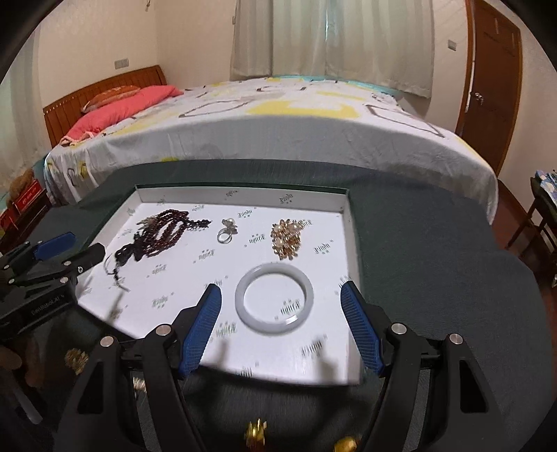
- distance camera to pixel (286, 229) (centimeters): 22.6
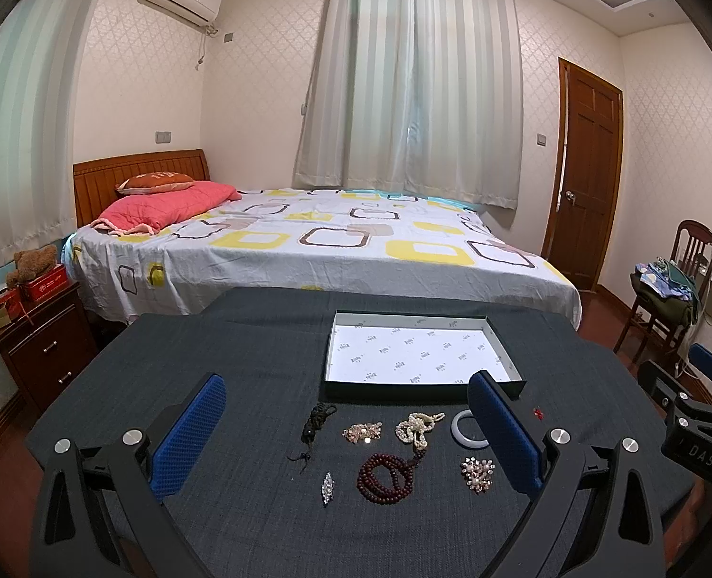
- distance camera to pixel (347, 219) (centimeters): 122.6
